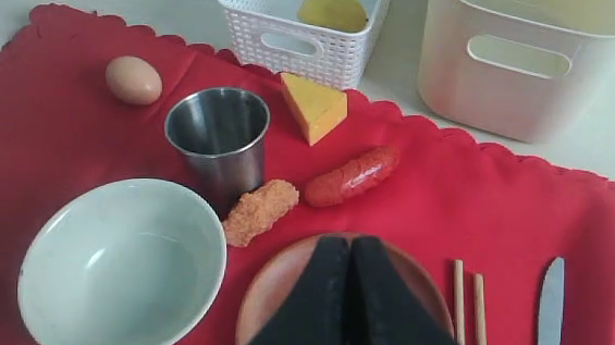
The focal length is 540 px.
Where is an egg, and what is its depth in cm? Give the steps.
Pixel: (134, 82)
Opposite edges: (133, 57), (133, 103)
Size in pixels = 103 − 57 = 46 px
Real size ≈ 4.5 cm
Depth = focal length × real size / size in pixels = 540 × 4.5 / 46 = 52.8 cm
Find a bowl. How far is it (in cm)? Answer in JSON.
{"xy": [122, 272], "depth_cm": 39.4}
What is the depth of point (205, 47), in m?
0.573
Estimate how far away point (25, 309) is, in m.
0.331
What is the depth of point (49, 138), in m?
0.485
